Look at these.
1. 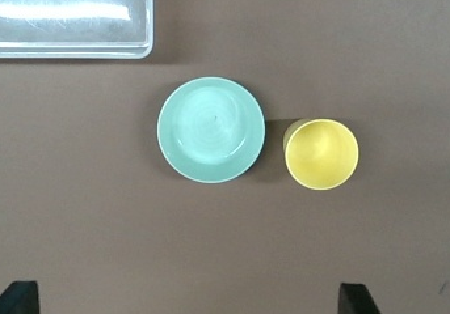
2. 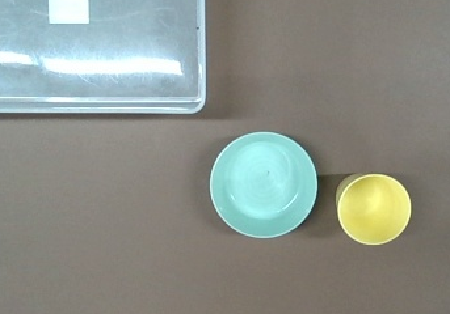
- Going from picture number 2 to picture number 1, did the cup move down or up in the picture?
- Up
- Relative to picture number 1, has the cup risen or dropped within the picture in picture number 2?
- Dropped
